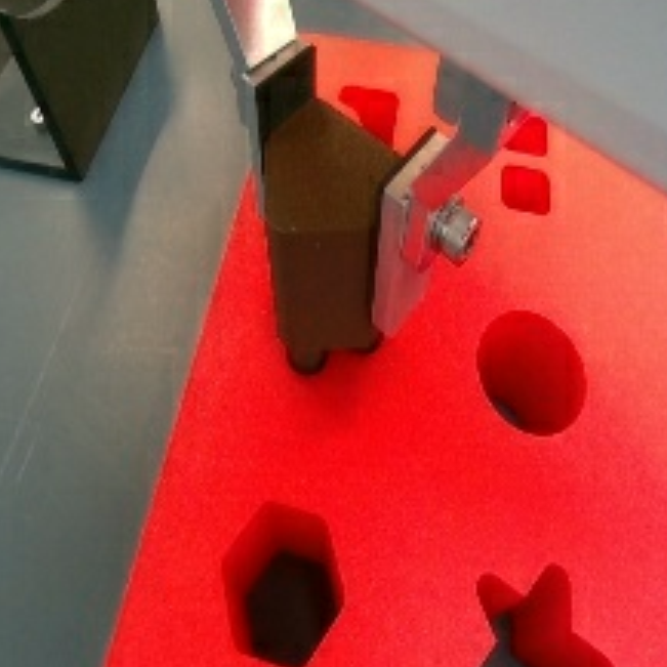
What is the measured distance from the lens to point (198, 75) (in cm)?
29.4

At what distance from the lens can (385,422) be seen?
0.15 metres

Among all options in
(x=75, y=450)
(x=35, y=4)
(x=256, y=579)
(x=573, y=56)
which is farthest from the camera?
(x=35, y=4)

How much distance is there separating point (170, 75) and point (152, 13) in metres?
0.04

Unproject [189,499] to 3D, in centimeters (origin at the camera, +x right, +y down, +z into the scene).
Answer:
(-4.3, 3.7, 14.1)

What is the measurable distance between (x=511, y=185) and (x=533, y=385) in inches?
2.51

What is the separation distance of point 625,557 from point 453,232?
8.9 centimetres

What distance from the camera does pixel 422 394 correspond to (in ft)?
0.52

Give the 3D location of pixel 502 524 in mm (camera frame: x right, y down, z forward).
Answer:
(49, 42, 141)

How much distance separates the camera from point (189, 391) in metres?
0.16

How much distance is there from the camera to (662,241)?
0.606ft

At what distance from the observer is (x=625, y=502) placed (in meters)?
0.14

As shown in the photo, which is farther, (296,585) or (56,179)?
(56,179)

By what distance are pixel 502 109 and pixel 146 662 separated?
13.1 cm

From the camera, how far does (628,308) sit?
17.2 centimetres

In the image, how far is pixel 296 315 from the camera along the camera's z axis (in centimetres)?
13.9

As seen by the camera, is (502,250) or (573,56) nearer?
(573,56)

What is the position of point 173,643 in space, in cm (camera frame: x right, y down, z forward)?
(-4.3, 6.3, 12.5)

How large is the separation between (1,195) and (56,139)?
0.04 metres

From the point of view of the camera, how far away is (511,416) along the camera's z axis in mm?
204

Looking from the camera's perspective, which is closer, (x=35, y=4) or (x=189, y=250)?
(x=189, y=250)

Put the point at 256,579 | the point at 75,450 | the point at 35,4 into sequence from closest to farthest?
the point at 256,579, the point at 75,450, the point at 35,4

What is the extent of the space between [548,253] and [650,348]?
41mm
